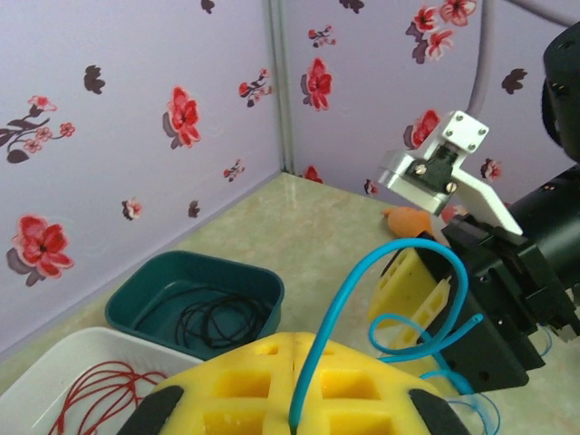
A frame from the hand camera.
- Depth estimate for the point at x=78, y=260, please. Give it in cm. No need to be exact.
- Roughly 61 centimetres from the viewpoint.
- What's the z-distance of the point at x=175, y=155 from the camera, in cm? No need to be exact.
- I'd estimate 71 centimetres.
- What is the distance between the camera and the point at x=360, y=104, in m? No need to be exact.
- Close to 0.79 metres.
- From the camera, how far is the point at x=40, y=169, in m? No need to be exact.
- I'd say 0.53 metres.
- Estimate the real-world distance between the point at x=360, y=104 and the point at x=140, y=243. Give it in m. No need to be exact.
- They're about 0.55 metres apart.
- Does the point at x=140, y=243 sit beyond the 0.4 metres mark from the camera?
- Yes
